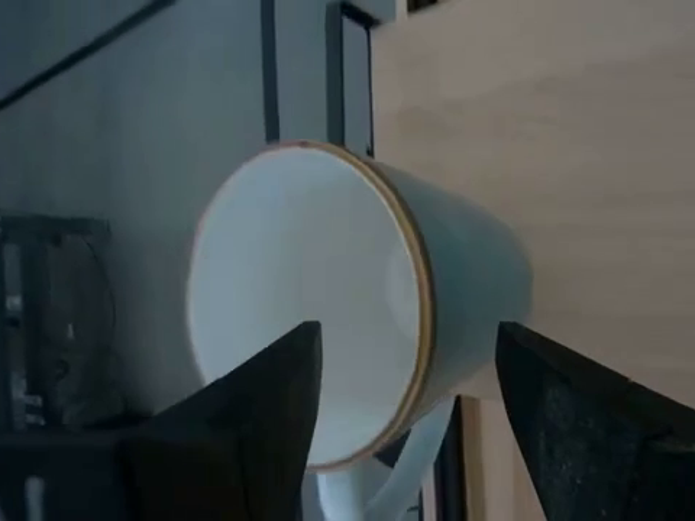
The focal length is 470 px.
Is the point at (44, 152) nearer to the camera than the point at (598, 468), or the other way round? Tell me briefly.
Pretty sure it's the point at (598, 468).

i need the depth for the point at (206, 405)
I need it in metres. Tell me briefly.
Its depth is about 0.07m.

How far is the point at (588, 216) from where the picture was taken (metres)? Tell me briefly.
Estimated at 0.20m.

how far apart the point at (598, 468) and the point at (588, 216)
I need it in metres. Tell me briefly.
I get 0.16m.

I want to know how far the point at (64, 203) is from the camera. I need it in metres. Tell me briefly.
About 2.12m from the camera.

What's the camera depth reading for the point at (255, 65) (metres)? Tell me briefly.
About 1.38m from the camera.

